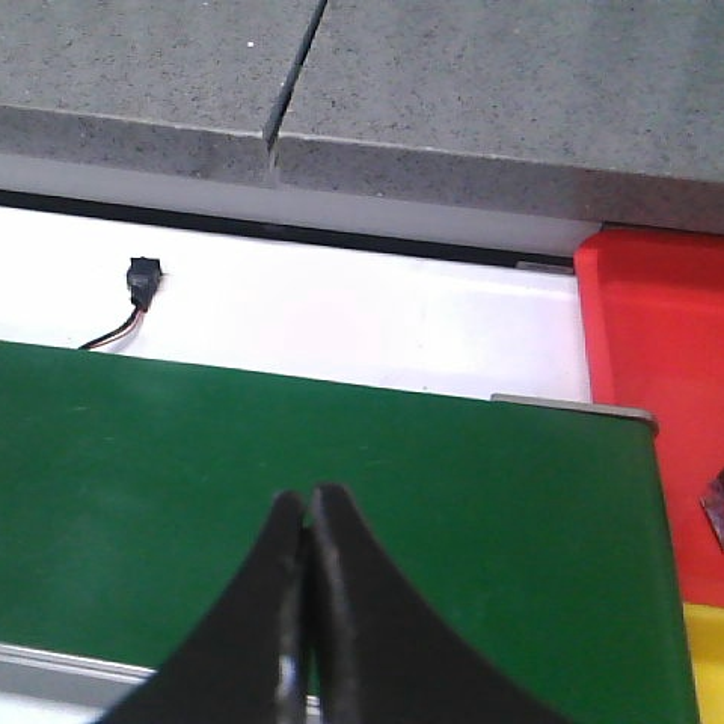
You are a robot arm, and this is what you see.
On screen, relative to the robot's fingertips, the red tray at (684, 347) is higher.
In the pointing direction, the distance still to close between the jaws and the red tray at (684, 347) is 0.35 metres.
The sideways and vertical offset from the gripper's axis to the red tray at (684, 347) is 0.24 metres right and 0.10 metres down.
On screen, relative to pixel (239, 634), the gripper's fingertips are higher.
